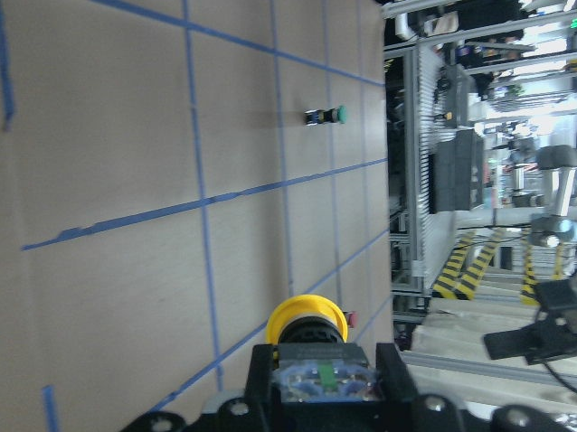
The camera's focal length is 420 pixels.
- Camera-to-pixel x=184, y=400 range (cm)? Number only.
= 56.9
- Can you estimate how far pixel x=292, y=97 is from pixel x=190, y=239 (cm)? Number only.
= 39.9
- Where along the depth axis is pixel x=421, y=236, counting from the camera (cm)? Number only.
= 198.8
- Estimate how far from the lens pixel x=330, y=38 is. I need it in cm. Number only.
= 99.8
